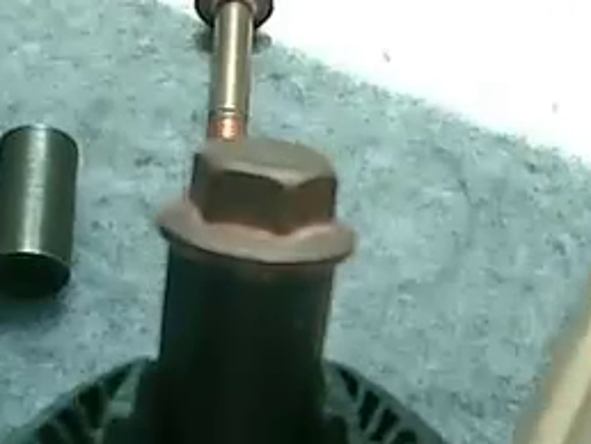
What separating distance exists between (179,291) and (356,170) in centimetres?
14.1

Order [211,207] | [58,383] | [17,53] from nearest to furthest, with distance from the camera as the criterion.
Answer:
1. [211,207]
2. [58,383]
3. [17,53]

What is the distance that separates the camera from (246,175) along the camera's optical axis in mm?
105

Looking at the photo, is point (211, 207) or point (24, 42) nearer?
point (211, 207)

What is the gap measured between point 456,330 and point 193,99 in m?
0.087

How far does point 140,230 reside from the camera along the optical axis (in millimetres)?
232

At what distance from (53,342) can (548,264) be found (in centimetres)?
11.1

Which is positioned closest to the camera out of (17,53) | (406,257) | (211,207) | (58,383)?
(211,207)

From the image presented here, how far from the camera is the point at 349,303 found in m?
0.226

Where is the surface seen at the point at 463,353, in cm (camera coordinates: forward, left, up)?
(22.1, -3.6, -2.8)

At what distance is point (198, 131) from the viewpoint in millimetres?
250

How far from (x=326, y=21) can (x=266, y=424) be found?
18.1cm

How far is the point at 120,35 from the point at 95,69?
0.044ft

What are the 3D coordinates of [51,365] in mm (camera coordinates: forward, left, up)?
(210, 50, -29)

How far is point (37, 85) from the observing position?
0.832 feet

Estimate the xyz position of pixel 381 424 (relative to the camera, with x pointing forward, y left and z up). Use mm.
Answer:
(113, -9, -22)

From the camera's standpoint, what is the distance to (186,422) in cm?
11.3

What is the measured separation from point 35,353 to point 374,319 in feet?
0.234

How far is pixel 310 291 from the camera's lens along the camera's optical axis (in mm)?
108

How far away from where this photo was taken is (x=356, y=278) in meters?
0.229

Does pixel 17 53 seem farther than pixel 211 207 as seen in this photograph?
Yes

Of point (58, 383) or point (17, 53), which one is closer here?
point (58, 383)

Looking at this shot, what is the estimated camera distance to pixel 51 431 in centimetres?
10.8
